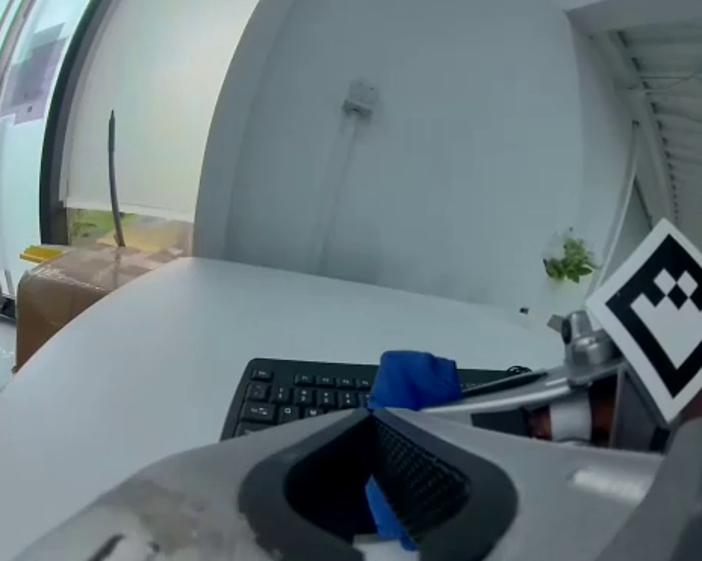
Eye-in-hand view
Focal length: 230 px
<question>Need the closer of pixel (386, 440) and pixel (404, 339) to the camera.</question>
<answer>Pixel (386, 440).</answer>
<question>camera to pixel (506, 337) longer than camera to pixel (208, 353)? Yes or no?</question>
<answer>Yes.</answer>
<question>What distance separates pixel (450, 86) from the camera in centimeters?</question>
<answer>57.9 centimeters.</answer>
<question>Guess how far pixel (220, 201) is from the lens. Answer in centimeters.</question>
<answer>55.6 centimeters.</answer>
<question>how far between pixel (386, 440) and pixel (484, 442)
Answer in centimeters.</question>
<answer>4.1 centimeters.</answer>
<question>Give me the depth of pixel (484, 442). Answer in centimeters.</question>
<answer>6.3 centimeters.</answer>
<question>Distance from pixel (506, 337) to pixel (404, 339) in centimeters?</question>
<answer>30.6 centimeters.</answer>
